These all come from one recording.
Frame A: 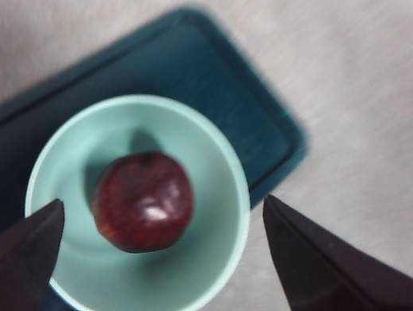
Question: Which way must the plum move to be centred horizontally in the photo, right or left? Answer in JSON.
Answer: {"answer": "right"}

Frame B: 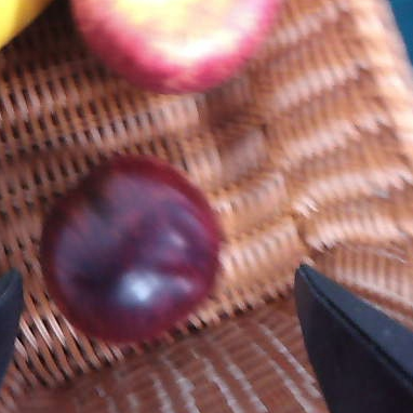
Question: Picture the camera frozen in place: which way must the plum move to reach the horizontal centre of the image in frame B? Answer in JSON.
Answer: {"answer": "right"}

